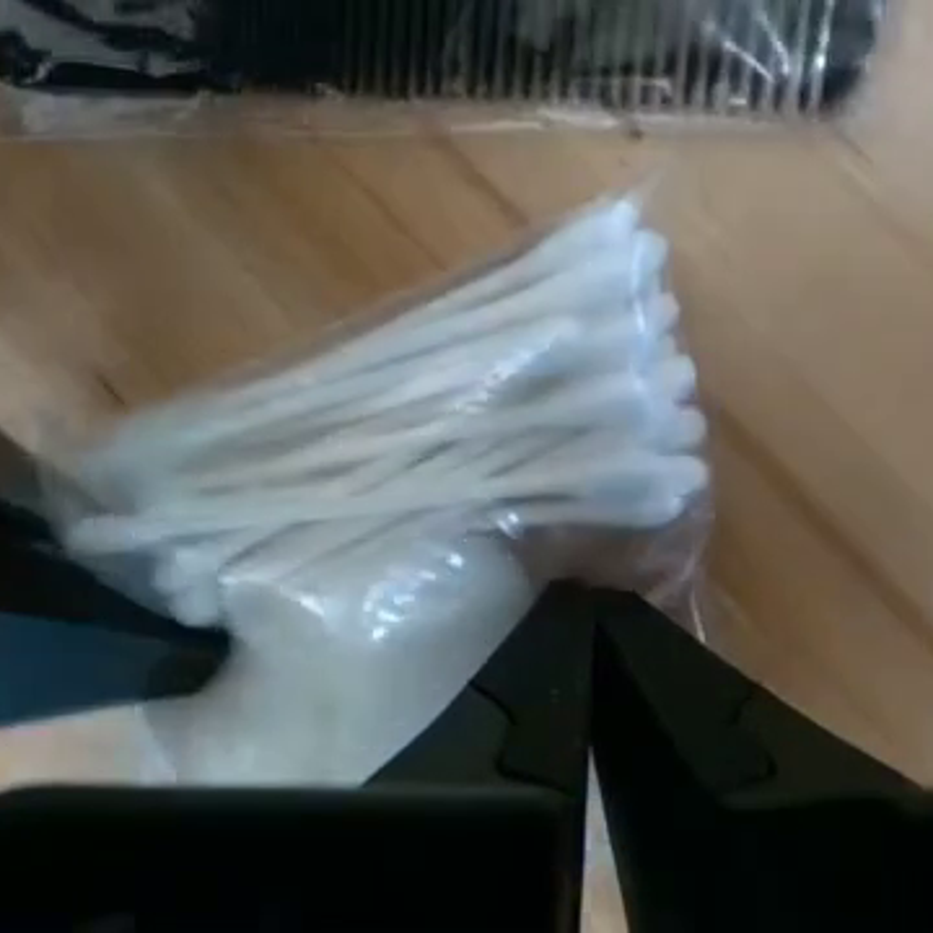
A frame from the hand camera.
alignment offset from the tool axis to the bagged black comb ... Left by 0.8 inches, up by 2.6 inches
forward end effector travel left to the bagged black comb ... 0.6 inches
